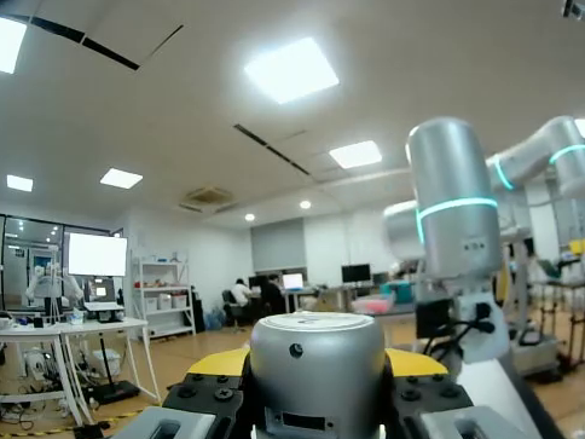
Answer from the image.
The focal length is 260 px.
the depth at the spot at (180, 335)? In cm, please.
435.1 cm

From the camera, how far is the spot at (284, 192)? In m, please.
4.631 m

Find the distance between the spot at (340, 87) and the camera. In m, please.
2.127 m

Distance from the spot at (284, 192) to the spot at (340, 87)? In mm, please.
2672 mm

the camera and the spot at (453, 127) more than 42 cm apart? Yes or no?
no

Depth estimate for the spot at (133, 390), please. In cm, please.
164.1 cm

